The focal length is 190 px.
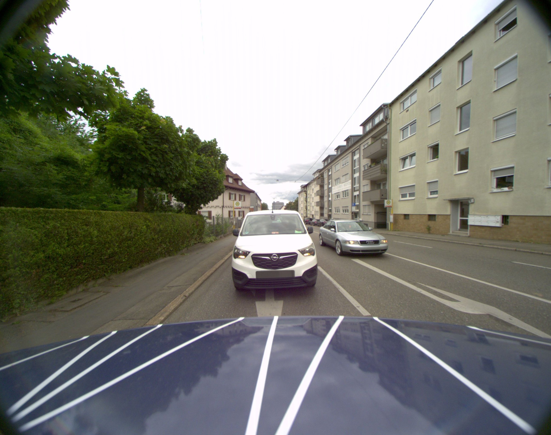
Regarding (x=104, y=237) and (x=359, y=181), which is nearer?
(x=104, y=237)

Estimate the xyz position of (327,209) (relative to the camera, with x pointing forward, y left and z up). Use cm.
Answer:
(4394, -1160, 229)

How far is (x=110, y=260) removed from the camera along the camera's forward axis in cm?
444

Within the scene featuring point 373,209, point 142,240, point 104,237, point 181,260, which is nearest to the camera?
point 104,237

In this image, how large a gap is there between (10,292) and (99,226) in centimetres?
170

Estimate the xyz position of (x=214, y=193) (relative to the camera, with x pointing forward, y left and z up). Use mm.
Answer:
(10172, 3260, 1377)

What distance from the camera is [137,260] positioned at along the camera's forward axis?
17.7ft

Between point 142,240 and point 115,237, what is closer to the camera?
point 115,237

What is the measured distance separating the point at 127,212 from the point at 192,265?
264 inches

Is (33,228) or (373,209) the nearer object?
(33,228)

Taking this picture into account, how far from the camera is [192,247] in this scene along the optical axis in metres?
9.41

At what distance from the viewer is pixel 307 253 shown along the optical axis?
12.4 ft

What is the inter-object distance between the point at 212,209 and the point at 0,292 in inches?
1082

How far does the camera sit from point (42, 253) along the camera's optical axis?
10.2 ft

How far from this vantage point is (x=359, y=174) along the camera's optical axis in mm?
28520

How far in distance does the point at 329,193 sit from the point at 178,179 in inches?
1554

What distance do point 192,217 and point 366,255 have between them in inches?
334

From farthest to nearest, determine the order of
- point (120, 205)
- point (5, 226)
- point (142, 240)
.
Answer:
point (120, 205) > point (142, 240) > point (5, 226)

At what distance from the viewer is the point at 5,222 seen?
9.21ft

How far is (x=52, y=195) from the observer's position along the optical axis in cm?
693

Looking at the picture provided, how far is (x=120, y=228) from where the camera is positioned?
4.73 metres

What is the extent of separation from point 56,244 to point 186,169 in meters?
3.76

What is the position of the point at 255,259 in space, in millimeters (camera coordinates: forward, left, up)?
(3525, 378, -734)
